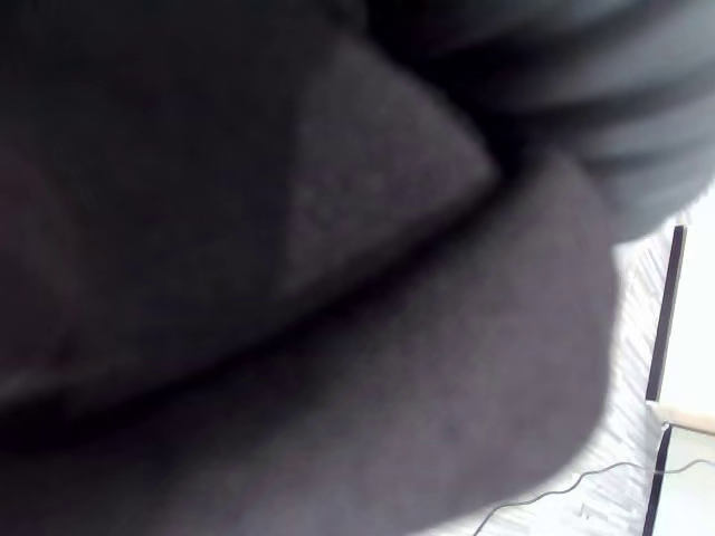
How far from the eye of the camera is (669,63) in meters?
0.050

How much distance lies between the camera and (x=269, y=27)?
0.174ft

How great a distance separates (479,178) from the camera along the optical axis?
61mm

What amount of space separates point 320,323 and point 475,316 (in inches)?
1.10

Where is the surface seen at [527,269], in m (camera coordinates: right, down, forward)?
(0.030, -0.002, 0.062)

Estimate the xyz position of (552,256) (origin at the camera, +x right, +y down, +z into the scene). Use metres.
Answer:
(0.034, -0.004, 0.063)

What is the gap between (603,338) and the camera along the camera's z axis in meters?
0.068

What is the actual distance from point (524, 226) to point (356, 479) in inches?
2.26

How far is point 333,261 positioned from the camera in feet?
0.199

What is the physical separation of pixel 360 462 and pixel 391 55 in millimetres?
73

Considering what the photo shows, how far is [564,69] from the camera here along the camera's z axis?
52 mm

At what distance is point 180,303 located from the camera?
0.185 feet

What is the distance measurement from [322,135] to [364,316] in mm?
32

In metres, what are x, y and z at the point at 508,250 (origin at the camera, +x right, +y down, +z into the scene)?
(0.026, -0.005, 0.062)

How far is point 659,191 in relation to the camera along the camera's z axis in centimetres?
6.6

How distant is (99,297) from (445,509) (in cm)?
7.9

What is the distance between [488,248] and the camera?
61mm

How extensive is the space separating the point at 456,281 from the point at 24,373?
0.069 metres
